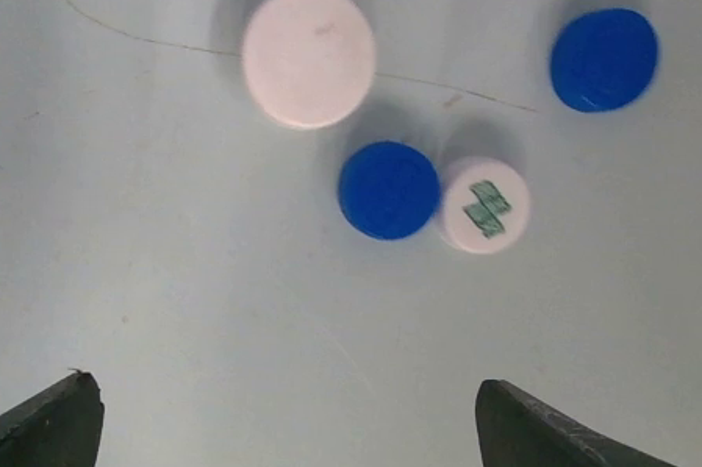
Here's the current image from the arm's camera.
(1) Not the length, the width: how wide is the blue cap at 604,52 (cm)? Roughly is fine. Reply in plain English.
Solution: Width-wise, the blue cap at 604,52 comes in at 3 cm.
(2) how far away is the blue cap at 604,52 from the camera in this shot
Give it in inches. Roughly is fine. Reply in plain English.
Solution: Measured from the camera, the blue cap at 604,52 is 8 in away.
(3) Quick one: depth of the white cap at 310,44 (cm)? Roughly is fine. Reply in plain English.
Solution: From the viewpoint of this photo, the white cap at 310,44 is 19 cm away.
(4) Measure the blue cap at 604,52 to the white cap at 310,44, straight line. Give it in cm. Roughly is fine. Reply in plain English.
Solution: In the real scene, the blue cap at 604,52 and the white cap at 310,44 are separated by 9 cm, point to point.
